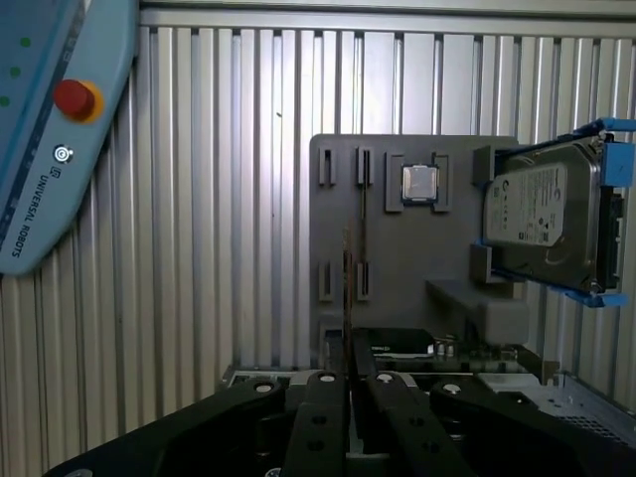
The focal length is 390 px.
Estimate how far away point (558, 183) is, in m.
0.27
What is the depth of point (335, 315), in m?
0.39
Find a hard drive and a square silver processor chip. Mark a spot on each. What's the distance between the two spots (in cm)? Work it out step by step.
Hard drive: pixel (551, 216), depth ≈ 28.3 cm
Square silver processor chip: pixel (418, 179), depth ≈ 37.3 cm
Gap across the image ≈ 8.4 cm
Depth gap = 37.3 − 28.3 = 9.0 cm
Straight-line distance = √(gap across the image² + depth gap²) = √(8.4² + 9.0²) = 12.3 cm
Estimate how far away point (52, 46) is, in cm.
34.4
